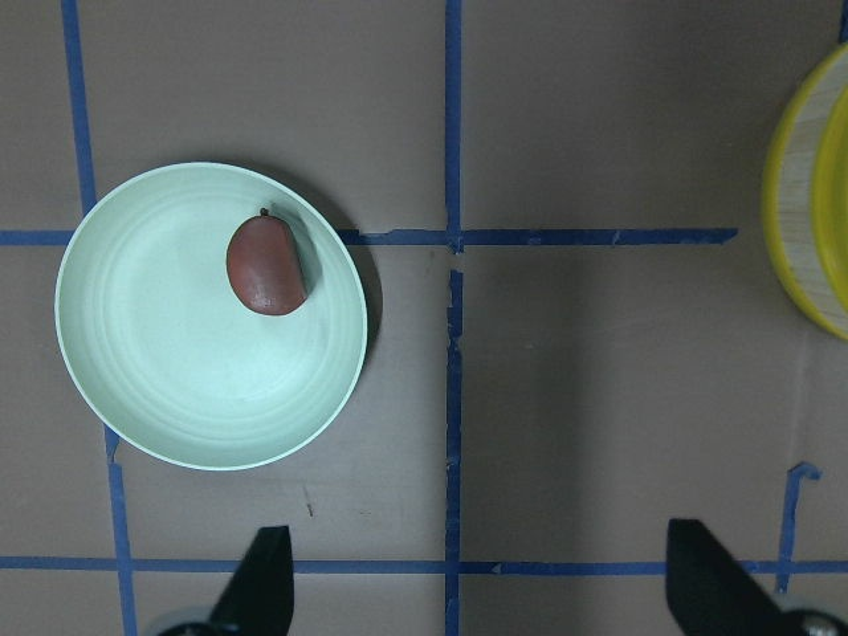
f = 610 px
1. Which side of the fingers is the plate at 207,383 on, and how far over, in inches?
6.5 in left
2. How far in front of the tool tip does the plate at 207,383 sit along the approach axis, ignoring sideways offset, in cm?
26.2 cm
